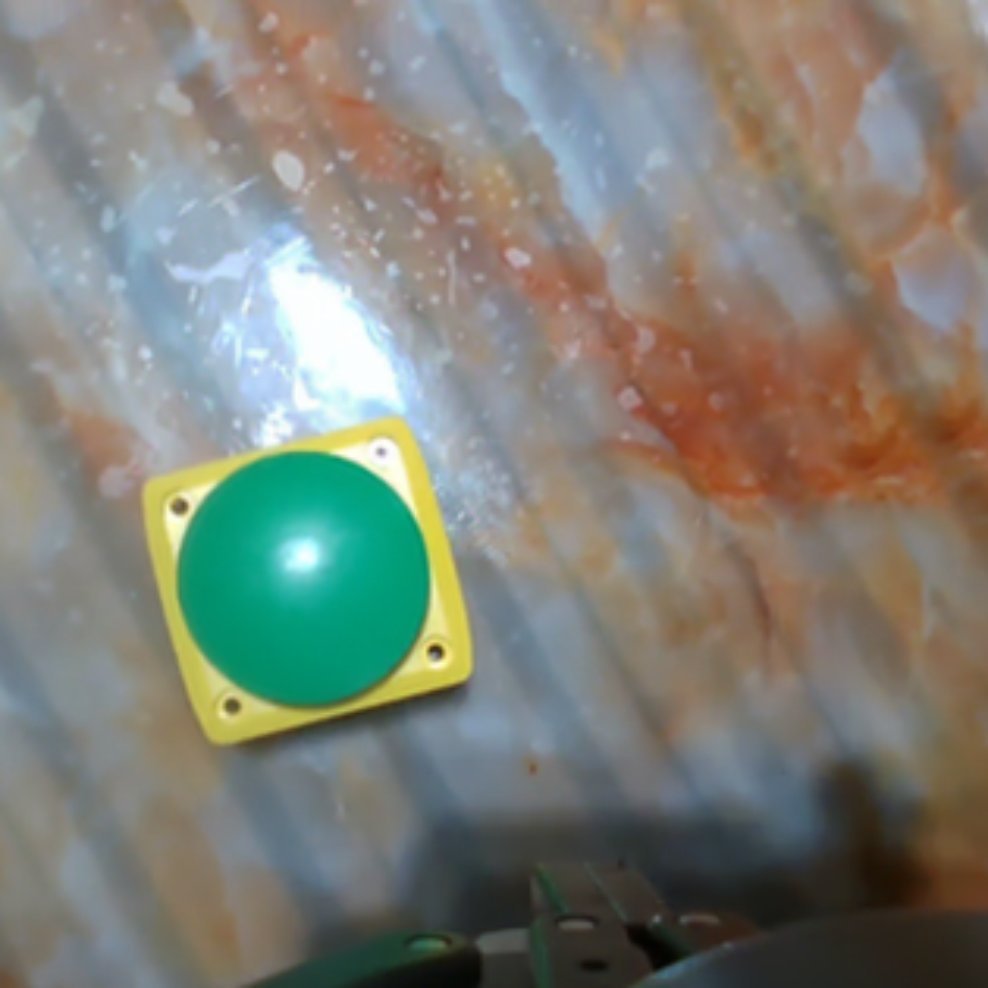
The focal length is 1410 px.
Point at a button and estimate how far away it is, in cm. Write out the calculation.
Pixel: (305, 581)
Endpoints: (304, 453), (304, 704)
Size in pixels = 704 - 453 = 251 px
Real size ≈ 5.9 cm
Depth = focal length · real size / size in pixels = 1410 · 5.9 / 251 = 33.1 cm
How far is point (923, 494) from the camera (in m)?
0.420
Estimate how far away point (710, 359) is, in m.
0.420
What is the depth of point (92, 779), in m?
0.422
